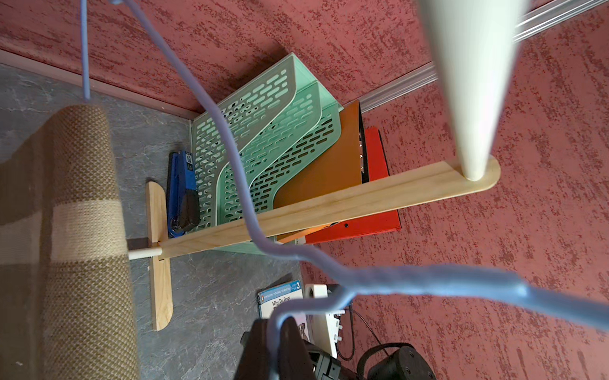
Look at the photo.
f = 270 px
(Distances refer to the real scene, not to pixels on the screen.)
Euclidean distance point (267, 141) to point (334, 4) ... 246 millimetres.
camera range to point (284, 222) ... 293 millimetres.
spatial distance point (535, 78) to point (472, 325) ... 512 millimetres.
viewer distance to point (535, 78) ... 601 millimetres.
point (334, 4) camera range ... 411 millimetres.
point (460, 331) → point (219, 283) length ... 548 millimetres.
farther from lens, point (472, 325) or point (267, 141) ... Point (472, 325).
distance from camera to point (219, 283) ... 529 millimetres.
